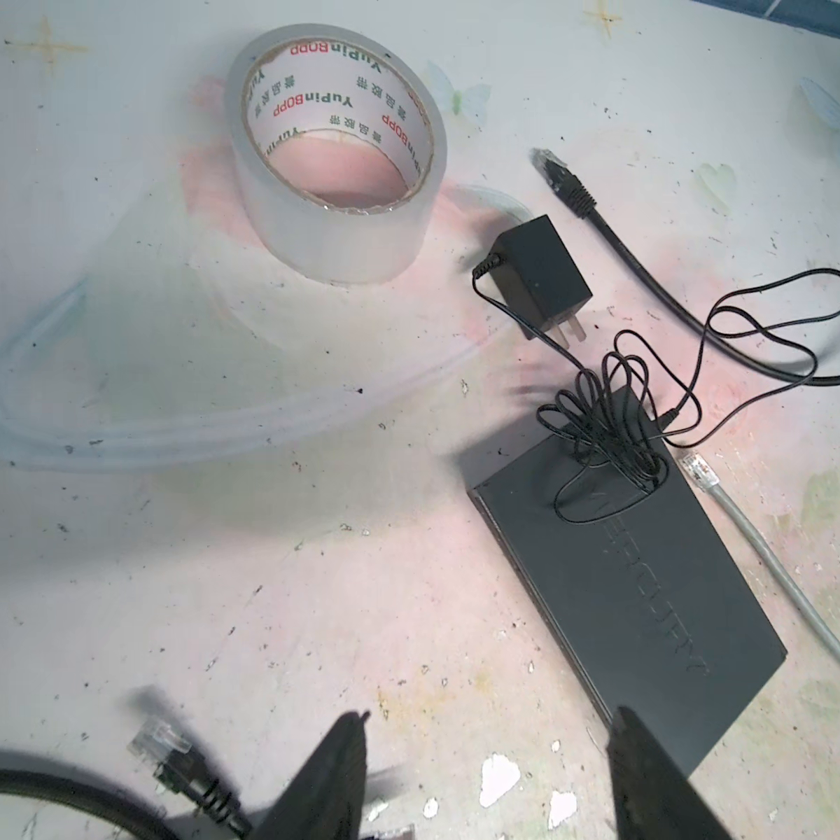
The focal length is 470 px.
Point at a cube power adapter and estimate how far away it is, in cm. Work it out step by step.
Location: (538, 277)
Opposite edges: (508, 306), (576, 267)
Size in the image = sqrt((576 - 508)**2 + (306 - 267)**2) = 78 px
Real size ~ 4.1 cm
Depth = focal length * real size / size in the image = 470 * 4.1 / 78 = 24.7 cm
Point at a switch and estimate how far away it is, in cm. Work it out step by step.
Location: (629, 582)
Opposite edges: (546, 438), (724, 734)
Size in the image = sqrt((724 - 546)**2 + (734 - 438)**2) = 345 px
Real size ~ 15.9 cm
Depth = focal length * real size / size in the image = 470 * 15.9 / 345 = 21.7 cm
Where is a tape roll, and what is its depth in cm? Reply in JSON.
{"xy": [339, 159], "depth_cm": 24.9}
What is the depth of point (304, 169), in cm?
24.1
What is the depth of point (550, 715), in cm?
22.9
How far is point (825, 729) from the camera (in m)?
0.280
